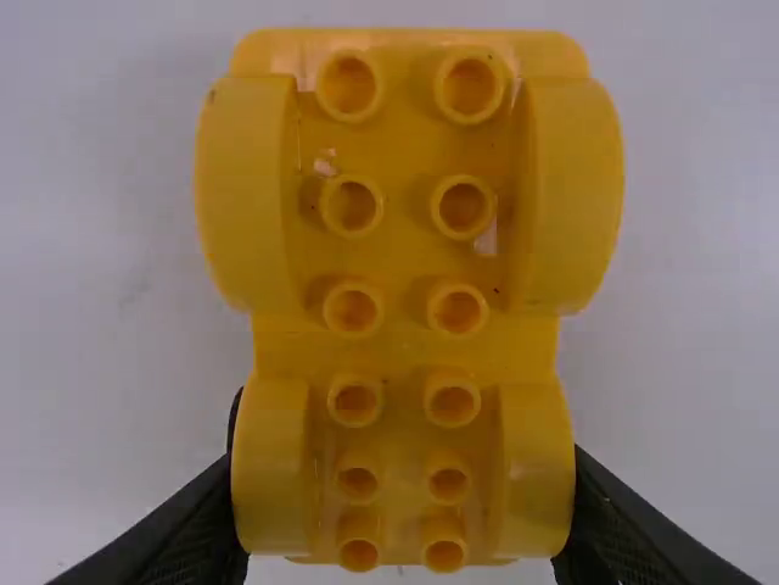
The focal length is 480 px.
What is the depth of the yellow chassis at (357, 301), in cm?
7.3
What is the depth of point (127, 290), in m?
0.116
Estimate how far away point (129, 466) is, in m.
0.131
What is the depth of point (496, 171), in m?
0.072
